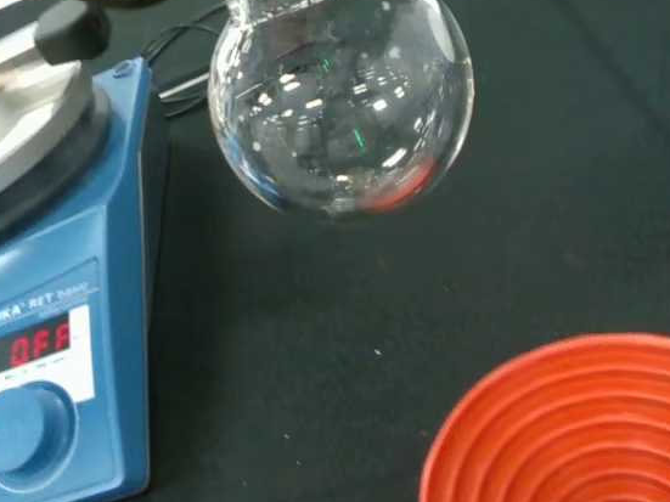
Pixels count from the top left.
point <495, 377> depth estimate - 25.9 centimetres
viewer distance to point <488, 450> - 24.4 centimetres
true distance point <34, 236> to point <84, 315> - 5.8 centimetres
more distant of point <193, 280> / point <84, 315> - point <193, 280>
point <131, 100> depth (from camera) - 40.6 centimetres
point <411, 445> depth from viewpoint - 26.5 centimetres
